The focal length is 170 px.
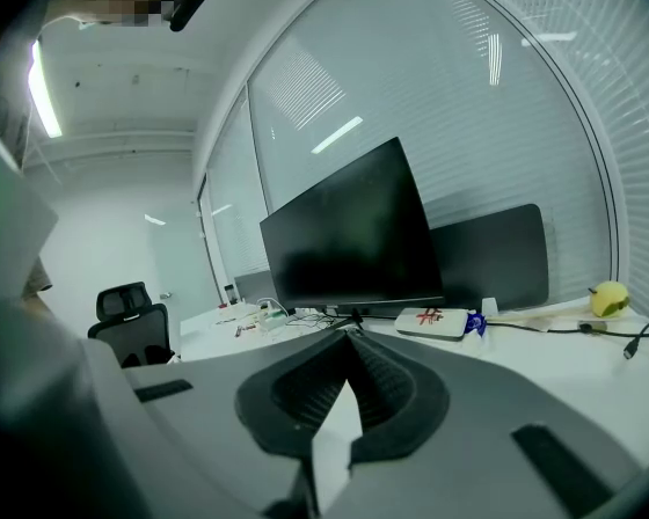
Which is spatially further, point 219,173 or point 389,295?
point 219,173

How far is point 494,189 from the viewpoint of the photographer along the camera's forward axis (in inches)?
11.08

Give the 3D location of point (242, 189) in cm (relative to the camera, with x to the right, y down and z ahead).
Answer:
(-59.3, -48.8, 114.8)

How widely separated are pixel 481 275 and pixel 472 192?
0.668 feet

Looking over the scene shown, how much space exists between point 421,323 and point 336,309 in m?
0.382

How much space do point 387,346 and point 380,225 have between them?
319mm

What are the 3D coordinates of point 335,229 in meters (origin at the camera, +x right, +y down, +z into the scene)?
(0.028, -0.077, 0.449)

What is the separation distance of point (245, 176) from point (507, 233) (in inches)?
53.67

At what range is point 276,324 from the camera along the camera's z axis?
0.781m

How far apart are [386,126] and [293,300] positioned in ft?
2.202

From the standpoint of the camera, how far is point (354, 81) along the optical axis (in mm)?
437

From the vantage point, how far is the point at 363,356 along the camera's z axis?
0.090 m

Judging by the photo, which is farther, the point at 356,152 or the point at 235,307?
the point at 235,307

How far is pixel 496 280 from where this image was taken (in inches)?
11.37

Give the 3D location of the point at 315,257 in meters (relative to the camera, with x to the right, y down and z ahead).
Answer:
(-0.026, -0.005, 0.521)

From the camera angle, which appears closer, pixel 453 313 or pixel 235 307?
pixel 453 313

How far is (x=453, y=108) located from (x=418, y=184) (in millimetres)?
235

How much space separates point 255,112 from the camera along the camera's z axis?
89.6 centimetres

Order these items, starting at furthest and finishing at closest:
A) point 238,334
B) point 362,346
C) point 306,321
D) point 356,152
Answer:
point 238,334 > point 306,321 > point 356,152 > point 362,346

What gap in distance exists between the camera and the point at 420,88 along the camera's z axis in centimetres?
31.4

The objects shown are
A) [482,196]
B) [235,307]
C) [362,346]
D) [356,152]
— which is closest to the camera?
[362,346]

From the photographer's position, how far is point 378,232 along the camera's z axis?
36.9 cm

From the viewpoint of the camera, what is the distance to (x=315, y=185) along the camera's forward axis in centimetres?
46.8
